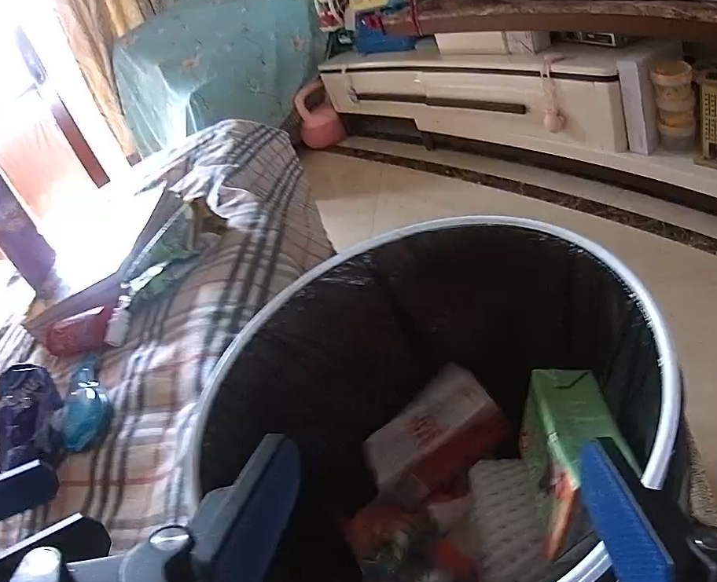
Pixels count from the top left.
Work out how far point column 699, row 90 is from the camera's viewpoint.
approx. 28.9 inches
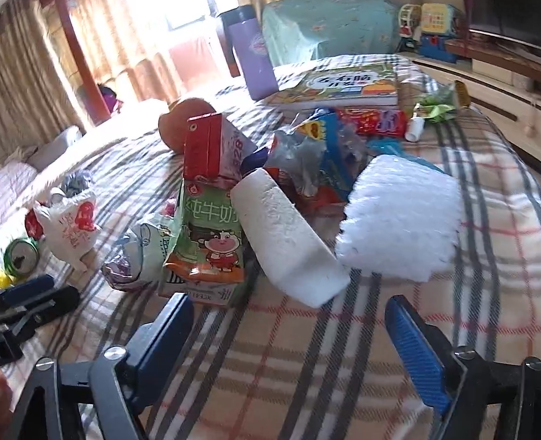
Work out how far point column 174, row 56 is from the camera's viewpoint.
approx. 121.0 inches
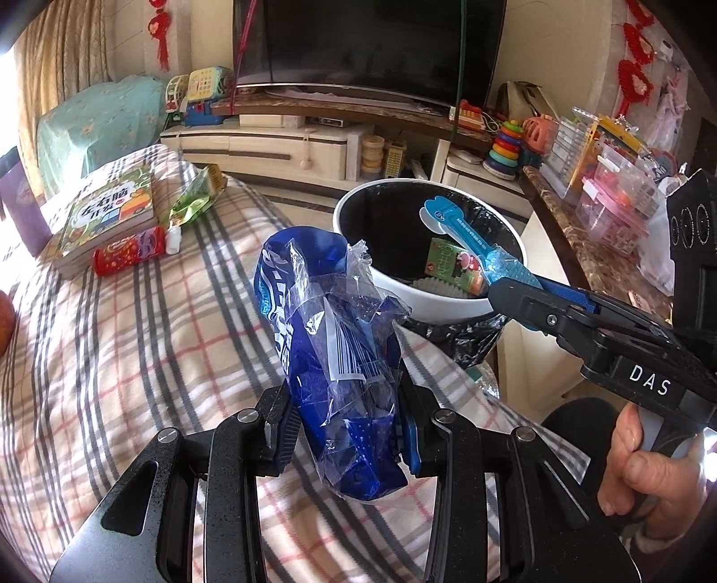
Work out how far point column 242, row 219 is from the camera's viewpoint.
approx. 10.8 inches
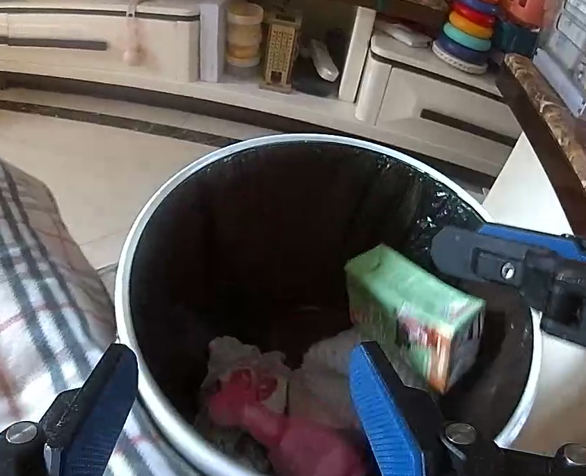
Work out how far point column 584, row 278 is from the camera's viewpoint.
approx. 3.9 inches
